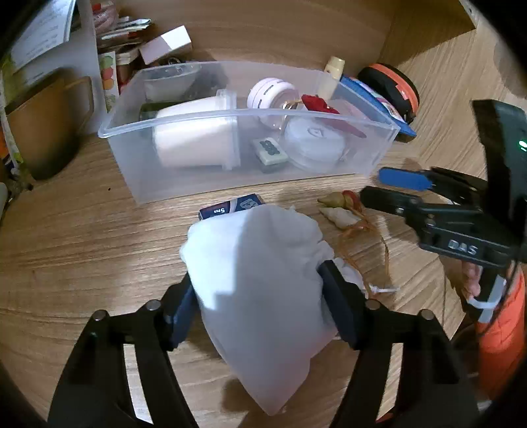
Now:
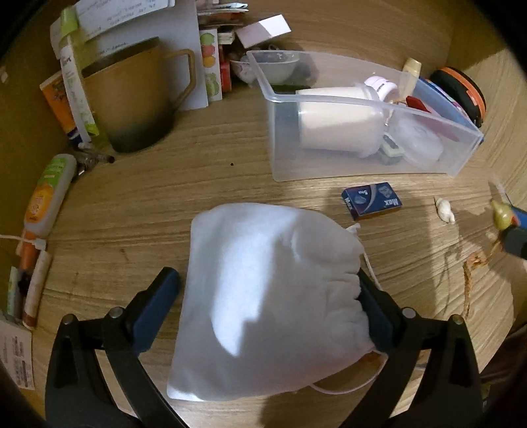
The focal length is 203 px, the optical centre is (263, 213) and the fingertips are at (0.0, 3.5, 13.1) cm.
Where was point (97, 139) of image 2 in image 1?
[23, 166]
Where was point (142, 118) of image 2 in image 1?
[47, 150]
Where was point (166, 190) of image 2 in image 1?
[61, 217]
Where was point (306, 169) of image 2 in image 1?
[168, 189]
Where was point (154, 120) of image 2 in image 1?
[57, 150]
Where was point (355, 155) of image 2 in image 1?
[221, 168]
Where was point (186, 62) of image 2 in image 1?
[85, 89]
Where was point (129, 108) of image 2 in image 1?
[38, 142]
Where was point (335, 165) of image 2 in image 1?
[202, 180]
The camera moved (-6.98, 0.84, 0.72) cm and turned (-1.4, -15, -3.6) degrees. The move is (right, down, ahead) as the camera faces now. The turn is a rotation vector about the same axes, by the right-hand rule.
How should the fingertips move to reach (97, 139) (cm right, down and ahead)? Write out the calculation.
Same point in image 1: (23, 166)
Lens distortion: too large to triangulate
Depth by eye ≈ 18.8 cm
Right of the camera ≈ -22.0 cm
Down from the camera ≈ -9.8 cm
From the fingertips = (right, down, depth) − fingertips = (-22.0, -9.8, 18.8) − (0.0, 3.5, 13.1) = (-22.0, -13.3, 5.7) cm
Would closing now pinch that exact spot? no
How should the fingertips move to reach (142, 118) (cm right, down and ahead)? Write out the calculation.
Same point in image 1: (47, 150)
Lens distortion: too large to triangulate
Depth by eye ≈ 15.8 cm
Right of the camera ≈ -12.0 cm
Down from the camera ≈ -9.4 cm
From the fingertips = (right, down, depth) − fingertips = (-12.0, -9.4, 15.8) − (0.0, 3.5, 13.1) = (-12.0, -12.9, 2.7) cm
Would closing now pinch that exact spot? no
